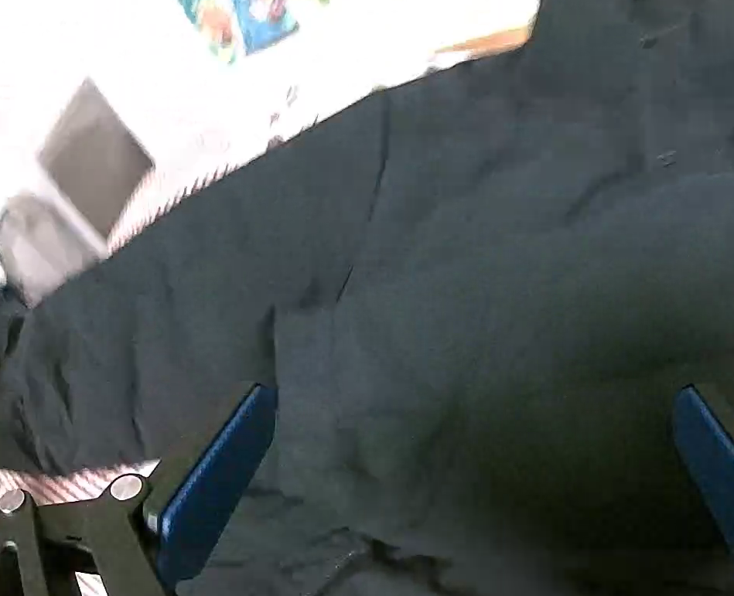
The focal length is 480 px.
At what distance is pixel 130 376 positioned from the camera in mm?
335

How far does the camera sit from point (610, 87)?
0.895 ft

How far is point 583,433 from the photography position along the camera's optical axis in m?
0.17

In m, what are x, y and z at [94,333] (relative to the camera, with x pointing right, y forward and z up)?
(-0.241, 0.369, -0.036)

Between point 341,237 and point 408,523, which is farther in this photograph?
point 341,237

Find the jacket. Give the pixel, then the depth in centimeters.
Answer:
[660, 230], 19.3 centimeters

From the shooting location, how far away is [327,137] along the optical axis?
365 mm

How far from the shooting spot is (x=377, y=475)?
0.23 m

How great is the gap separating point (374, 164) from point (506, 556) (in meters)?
0.27

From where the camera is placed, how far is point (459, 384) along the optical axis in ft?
0.71

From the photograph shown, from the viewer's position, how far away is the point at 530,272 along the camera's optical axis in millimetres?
234

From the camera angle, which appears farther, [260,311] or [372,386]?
[260,311]

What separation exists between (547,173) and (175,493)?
26.5cm

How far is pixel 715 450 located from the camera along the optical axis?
7.6cm

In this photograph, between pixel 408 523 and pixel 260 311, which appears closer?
pixel 408 523

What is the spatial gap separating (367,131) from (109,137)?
4.131 ft

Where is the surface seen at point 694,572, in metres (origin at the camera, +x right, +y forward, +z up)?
(0.108, 0.120, -0.104)

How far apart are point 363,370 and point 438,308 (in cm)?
5.5
